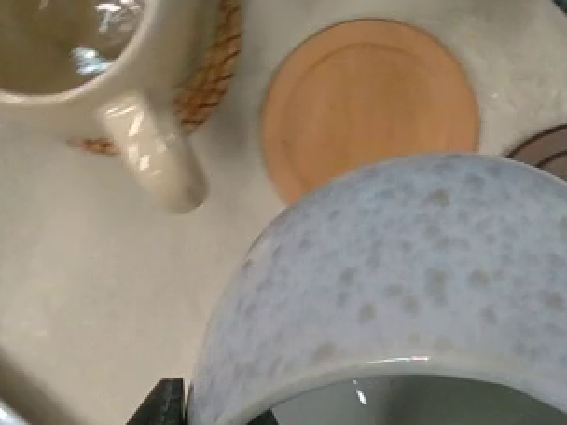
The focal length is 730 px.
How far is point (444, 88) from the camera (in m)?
0.298
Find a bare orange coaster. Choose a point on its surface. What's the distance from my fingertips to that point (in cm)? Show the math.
Where the fingertips would meet: at (209, 395), depth ≈ 14.8 cm
Bare orange coaster: at (370, 107), depth ≈ 30.3 cm
Ahead = object depth - fingertip depth = 30.3 - 14.8 = 15.5 cm
Right of the fingertips ≈ 5.8 cm
Down from the fingertips ≈ -9.4 cm
Total distance = √(ahead² + right² + down²) = √(15.5² + 5.8² + (-9.4)²) = 19.0 cm
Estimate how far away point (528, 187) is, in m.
0.120
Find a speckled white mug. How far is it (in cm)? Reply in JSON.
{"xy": [465, 287], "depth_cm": 10.1}
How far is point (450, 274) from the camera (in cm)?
10.3
